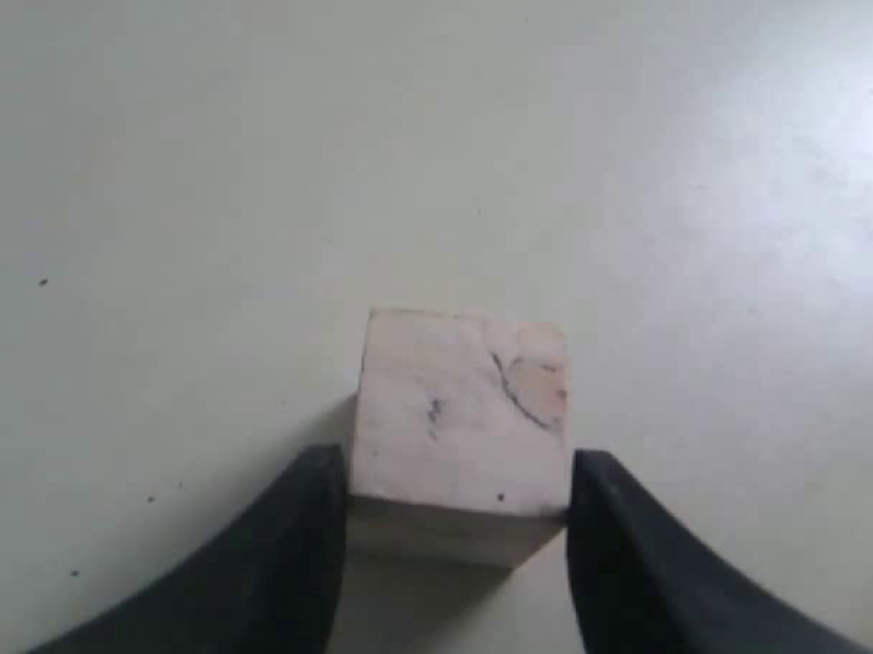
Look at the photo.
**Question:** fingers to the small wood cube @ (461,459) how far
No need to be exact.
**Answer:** 0.01m

